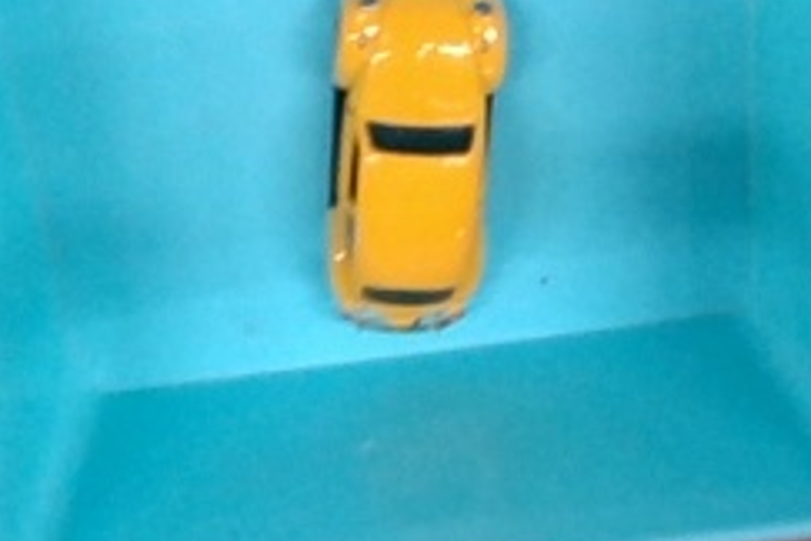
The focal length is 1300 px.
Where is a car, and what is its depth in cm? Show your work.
Position in the image: (422, 41)
Opposite edges: (331, 149), (487, 156)
Apparent size = √((487 - 331)² + (156 - 149)²) = 156 px
True size ≈ 4.5 cm
Distance from the camera = focal length · true size / apparent size = 1300 · 4.5 / 156 = 37.5 cm
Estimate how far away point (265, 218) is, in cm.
40.1
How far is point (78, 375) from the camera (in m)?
0.413
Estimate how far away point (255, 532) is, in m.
0.360
